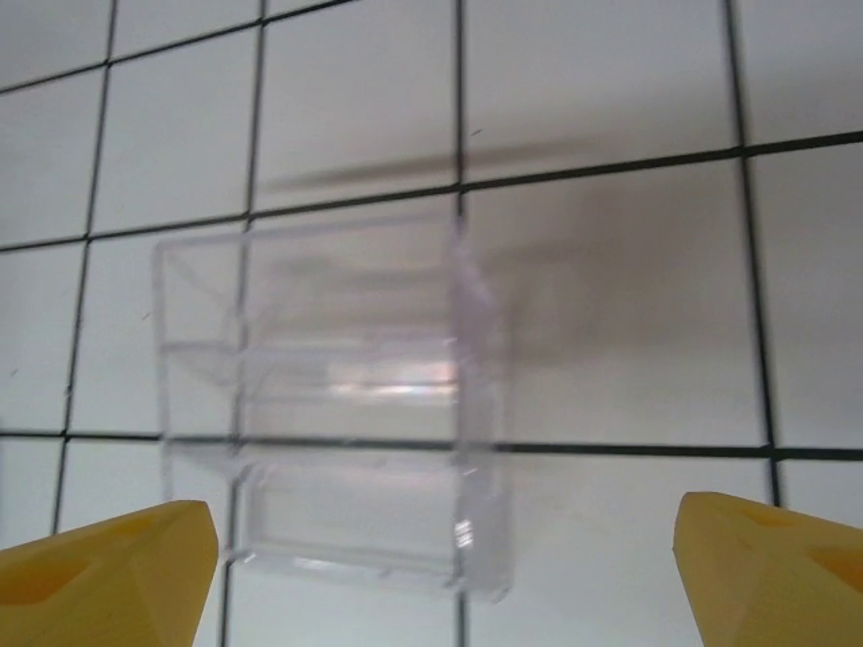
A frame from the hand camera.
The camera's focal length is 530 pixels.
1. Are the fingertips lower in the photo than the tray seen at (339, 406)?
Yes.
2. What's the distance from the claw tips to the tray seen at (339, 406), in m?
0.125 metres.
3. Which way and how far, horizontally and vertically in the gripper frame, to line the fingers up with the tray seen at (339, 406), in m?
0.039 metres to the left and 0.050 metres down.
